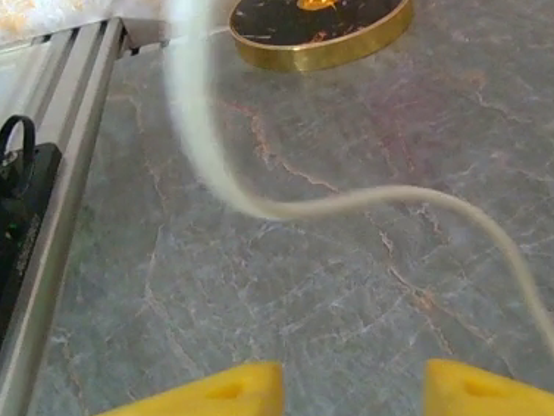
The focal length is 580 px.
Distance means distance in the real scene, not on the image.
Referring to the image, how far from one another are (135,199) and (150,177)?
2.0 cm

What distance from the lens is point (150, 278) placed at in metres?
0.32

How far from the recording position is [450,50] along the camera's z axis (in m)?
0.40

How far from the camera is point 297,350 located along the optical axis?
264 mm

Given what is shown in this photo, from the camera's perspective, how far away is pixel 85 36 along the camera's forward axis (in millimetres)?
578

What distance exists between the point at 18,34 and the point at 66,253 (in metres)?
0.34

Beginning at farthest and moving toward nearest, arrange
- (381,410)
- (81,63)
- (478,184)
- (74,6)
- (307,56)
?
(74,6) > (81,63) > (307,56) > (478,184) > (381,410)

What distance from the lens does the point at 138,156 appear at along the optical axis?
0.41 metres

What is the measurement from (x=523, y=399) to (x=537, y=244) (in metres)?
0.21

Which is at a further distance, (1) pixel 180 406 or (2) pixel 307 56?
(2) pixel 307 56

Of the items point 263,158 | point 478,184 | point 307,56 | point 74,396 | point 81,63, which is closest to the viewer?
point 74,396

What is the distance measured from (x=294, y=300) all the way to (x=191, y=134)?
17.2 centimetres

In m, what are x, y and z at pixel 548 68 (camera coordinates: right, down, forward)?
(0.180, -0.093, 0.357)

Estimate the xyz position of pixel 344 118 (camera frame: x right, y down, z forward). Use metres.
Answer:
(0.045, -0.059, 0.376)

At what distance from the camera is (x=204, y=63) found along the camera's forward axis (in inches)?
18.82

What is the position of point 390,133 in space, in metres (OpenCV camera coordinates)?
(0.071, -0.047, 0.354)

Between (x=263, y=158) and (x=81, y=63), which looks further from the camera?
(x=81, y=63)

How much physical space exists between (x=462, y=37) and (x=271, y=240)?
8.75 inches

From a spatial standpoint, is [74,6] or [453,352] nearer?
[453,352]

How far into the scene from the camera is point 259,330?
0.28 metres

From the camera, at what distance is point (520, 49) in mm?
380

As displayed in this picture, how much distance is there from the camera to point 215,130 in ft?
1.33

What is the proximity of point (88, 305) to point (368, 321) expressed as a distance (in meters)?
0.15
